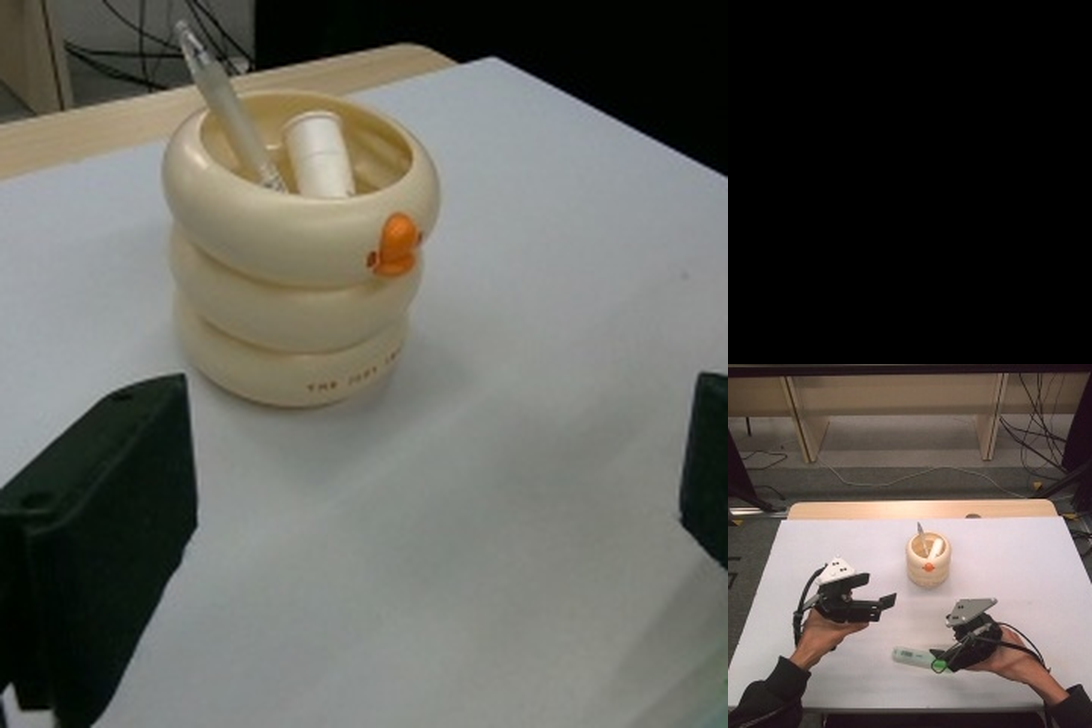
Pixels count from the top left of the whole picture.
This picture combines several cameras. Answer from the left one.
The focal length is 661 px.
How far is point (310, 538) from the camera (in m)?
0.239
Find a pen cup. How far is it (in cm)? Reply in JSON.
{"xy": [298, 247], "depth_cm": 21.3}
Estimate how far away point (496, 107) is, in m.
0.530
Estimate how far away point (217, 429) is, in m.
0.266
